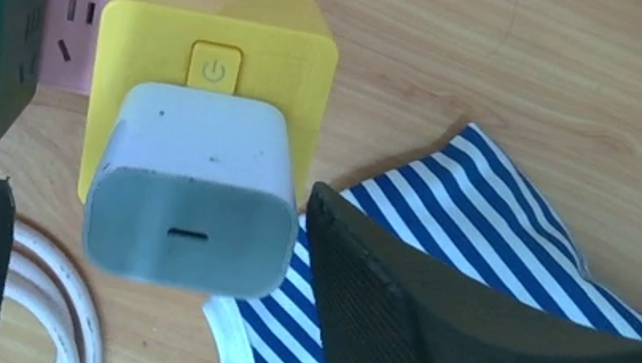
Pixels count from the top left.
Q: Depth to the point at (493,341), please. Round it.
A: 3 inches
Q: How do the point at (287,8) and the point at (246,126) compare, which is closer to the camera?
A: the point at (246,126)
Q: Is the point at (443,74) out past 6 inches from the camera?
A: yes
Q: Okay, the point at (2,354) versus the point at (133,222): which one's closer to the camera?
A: the point at (133,222)
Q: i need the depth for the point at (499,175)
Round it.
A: 11 inches
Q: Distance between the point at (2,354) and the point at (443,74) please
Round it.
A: 8 inches
